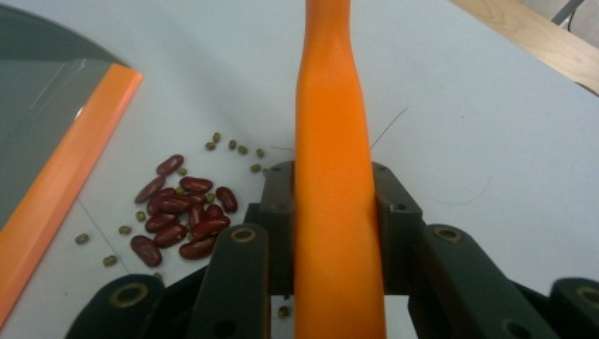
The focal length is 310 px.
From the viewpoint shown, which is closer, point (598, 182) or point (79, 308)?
point (79, 308)

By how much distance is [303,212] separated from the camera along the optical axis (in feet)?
0.280

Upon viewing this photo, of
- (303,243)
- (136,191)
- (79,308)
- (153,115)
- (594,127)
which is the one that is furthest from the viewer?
(594,127)

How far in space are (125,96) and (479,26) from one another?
0.264 m

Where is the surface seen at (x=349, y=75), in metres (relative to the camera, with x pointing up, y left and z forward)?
(0.035, -0.019, 0.112)

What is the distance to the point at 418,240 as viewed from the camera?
74mm

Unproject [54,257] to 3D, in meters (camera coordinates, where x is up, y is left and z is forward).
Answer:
(-0.038, 0.107, 0.133)

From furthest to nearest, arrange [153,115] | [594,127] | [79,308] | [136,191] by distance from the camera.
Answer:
[594,127], [153,115], [136,191], [79,308]

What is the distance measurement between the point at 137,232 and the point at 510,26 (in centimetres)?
34.9

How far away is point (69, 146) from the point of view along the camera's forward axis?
0.490 ft

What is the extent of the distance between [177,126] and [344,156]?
0.371ft

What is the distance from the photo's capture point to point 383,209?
80 mm

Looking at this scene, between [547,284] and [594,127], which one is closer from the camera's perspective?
[547,284]

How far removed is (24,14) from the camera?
168mm

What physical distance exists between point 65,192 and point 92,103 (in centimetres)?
5.0

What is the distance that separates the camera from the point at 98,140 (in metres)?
0.156

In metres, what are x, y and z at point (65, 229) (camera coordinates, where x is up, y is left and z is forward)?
(-0.027, 0.106, 0.139)

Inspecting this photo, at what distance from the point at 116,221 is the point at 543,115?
26.7cm

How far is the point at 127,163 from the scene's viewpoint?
15.7 cm

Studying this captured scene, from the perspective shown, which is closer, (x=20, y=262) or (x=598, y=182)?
(x=20, y=262)

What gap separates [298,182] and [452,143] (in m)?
0.136

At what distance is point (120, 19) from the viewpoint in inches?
7.91

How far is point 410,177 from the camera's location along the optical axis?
173 millimetres
